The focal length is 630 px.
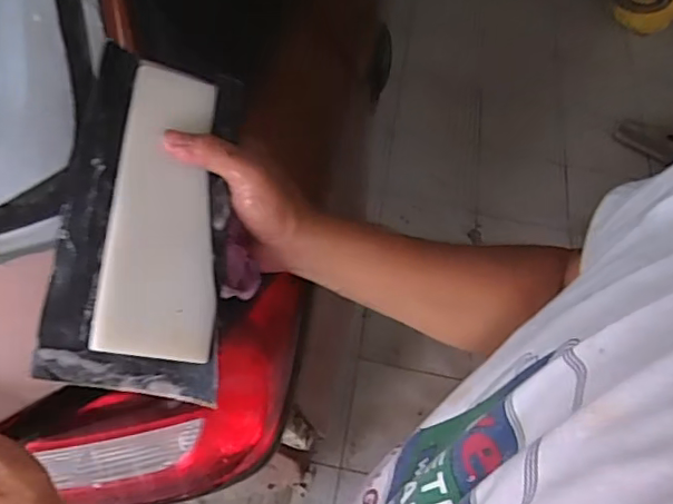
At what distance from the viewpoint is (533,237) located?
7.993ft

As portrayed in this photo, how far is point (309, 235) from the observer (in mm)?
463

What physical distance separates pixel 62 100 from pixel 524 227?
2185 mm

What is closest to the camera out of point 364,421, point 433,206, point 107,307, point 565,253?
point 107,307

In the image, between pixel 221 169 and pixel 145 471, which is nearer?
pixel 221 169

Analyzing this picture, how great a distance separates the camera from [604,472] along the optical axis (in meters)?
0.21

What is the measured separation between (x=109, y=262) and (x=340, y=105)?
57.5 cm

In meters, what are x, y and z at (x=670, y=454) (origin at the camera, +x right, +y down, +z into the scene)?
(0.103, 0.062, 0.197)

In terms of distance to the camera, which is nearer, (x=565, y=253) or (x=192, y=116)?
(x=192, y=116)

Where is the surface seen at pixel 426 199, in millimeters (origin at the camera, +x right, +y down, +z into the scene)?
(269, -157, 1922)

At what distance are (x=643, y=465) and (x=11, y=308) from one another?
41.0cm

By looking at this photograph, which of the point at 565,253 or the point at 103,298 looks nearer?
the point at 103,298

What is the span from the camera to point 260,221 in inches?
17.70

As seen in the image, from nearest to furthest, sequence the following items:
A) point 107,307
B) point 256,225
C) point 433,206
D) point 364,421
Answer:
point 107,307
point 256,225
point 364,421
point 433,206

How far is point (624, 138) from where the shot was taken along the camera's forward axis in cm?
266.9

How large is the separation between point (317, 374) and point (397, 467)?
3.396 feet

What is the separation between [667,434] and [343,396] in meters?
1.32

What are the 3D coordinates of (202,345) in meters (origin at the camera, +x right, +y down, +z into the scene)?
(-0.092, 0.064, 0.428)

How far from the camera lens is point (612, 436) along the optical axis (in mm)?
220

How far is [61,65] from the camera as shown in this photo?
0.44 meters

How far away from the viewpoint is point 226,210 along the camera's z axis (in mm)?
445

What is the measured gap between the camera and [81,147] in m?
0.41

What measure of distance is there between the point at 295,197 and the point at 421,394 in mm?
1215
